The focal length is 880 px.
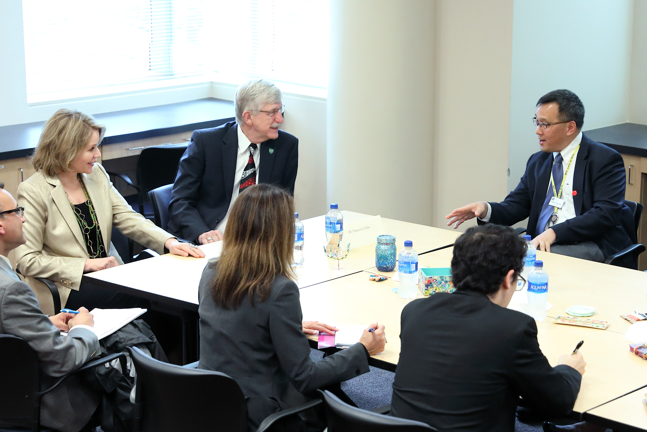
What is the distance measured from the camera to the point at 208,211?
4.76 metres

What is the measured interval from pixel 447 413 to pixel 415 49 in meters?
3.62

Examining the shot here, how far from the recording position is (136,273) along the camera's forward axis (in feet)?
12.2

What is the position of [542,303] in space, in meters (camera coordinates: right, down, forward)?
(0.77, 0.31, 3.05)

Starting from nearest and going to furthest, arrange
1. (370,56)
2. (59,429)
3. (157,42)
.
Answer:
1. (59,429)
2. (370,56)
3. (157,42)

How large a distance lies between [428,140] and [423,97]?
29cm

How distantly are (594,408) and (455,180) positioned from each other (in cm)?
340

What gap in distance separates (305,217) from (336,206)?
2.78 metres

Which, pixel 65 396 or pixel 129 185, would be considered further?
pixel 129 185

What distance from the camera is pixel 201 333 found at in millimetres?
2804

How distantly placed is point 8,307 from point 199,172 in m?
2.00

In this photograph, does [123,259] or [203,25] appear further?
[203,25]

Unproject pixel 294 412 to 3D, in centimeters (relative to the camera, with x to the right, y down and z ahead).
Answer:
(-9, 58, 260)

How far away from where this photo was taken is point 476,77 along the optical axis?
5.43 meters

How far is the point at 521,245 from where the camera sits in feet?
8.05

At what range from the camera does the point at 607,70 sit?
5795 mm

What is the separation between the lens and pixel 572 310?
10.2ft

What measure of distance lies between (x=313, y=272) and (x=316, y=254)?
28cm

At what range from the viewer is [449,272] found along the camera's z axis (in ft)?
10.9

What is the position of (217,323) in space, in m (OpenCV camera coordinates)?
(-0.33, 0.33, 2.70)

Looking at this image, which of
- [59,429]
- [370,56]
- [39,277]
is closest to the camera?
[59,429]

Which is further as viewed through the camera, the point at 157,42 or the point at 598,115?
the point at 157,42

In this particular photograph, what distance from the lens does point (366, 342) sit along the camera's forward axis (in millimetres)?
2814
